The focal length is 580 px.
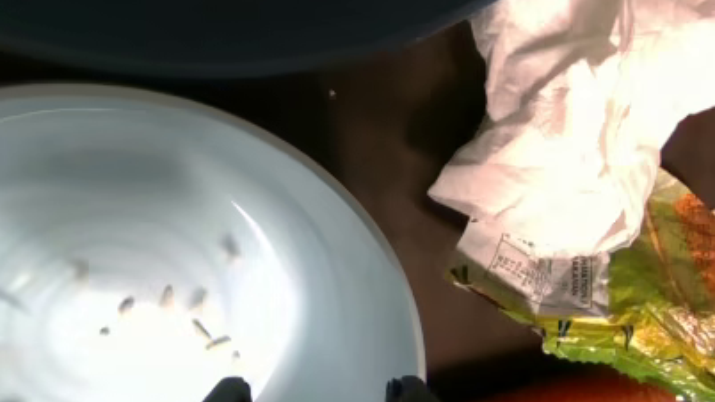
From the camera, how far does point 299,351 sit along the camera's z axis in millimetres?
144

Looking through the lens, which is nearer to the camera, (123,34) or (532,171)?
(123,34)

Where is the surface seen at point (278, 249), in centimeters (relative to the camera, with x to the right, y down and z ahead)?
(-1.9, 1.2, 13.8)

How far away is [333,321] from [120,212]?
55 mm

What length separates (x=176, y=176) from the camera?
0.126 m

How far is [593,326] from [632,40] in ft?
0.236

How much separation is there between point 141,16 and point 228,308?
0.072 m

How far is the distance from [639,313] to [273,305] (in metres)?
0.097

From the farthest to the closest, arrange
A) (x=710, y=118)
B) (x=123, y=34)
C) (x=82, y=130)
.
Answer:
(x=710, y=118), (x=82, y=130), (x=123, y=34)

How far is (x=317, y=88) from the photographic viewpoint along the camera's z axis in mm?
144

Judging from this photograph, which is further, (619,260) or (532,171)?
(619,260)

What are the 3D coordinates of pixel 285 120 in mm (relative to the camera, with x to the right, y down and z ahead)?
(-18, -20, 142)

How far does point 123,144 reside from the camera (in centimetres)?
11.9

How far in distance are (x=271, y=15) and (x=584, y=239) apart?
0.313 feet

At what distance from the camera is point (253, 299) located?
141 millimetres

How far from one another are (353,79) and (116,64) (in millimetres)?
73

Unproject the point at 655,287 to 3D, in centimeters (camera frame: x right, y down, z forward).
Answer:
(8.0, 2.3, 16.1)

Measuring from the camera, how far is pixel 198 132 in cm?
12.1

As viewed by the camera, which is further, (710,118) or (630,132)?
(710,118)

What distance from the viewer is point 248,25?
3.97 inches

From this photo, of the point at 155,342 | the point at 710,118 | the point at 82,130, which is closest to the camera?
the point at 82,130

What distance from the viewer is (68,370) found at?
132 millimetres

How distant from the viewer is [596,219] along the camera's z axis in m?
0.147
